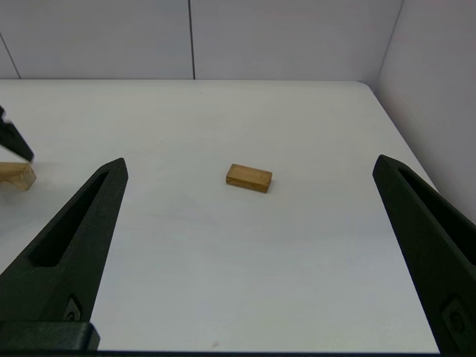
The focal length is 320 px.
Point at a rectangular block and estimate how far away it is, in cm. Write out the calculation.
Position in the image: (249, 177)
Edge pixels: (227, 172), (270, 183)
Size in the image = sqrt((270 - 227)^2 + (183 - 172)^2) = 44 px
Physical size ≈ 6.0 cm
Distance = focal length * physical size / size in the image = 320 * 6.0 / 44 = 43.6 cm
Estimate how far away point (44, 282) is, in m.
0.071
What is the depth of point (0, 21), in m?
0.629
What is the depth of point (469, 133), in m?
0.422
